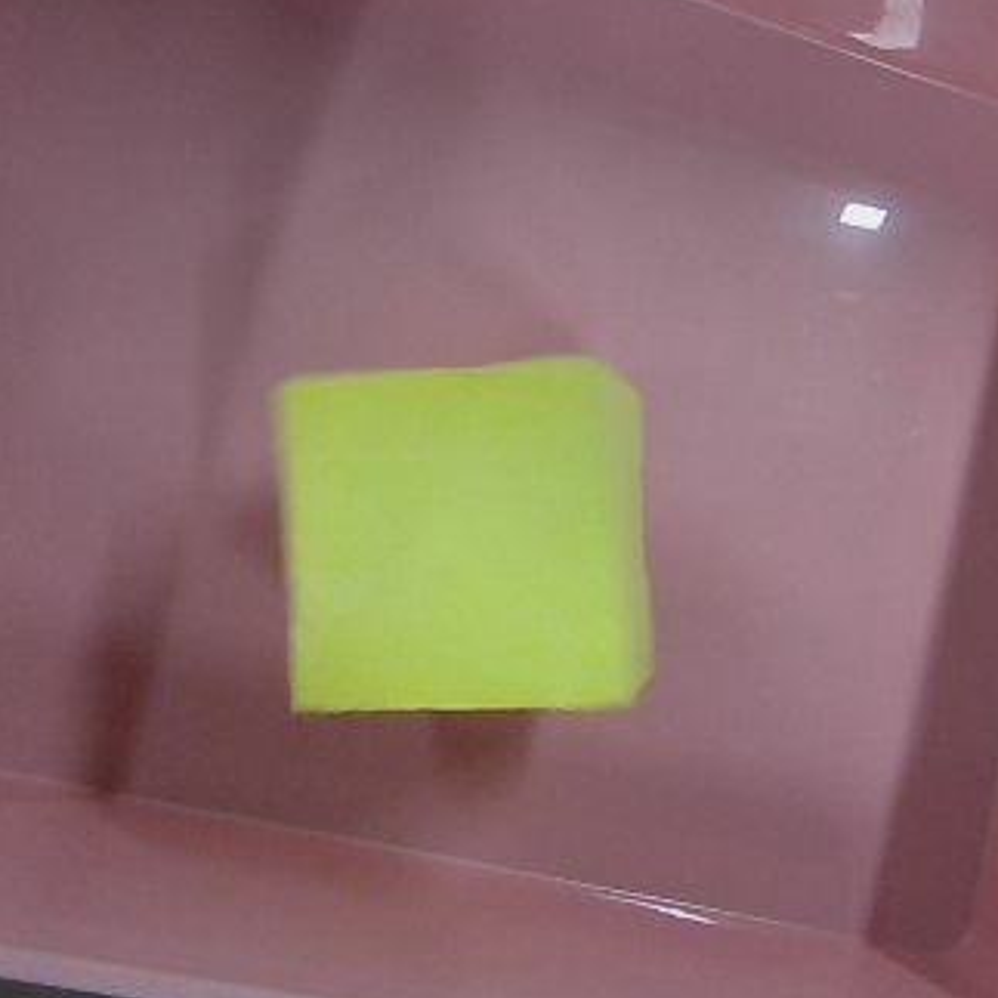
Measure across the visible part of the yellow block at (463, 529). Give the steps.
Actual size ≈ 6.6 cm
Endpoints: (455, 368), (473, 704)
Apparent size = √((473 − 455)² + (704 − 368)²) = 336 px
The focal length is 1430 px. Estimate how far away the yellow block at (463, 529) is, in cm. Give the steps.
Distance = focal length × actual size / apparent size = 1430 × 6.6 / 336 = 28.1 cm
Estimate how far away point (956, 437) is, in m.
0.381
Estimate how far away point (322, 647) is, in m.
0.278
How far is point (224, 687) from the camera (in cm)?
32.8
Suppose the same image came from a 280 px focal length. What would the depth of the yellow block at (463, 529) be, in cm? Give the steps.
Distance = focal length × actual size / apparent size = 280 × 6.6 / 336 = 5.5 cm
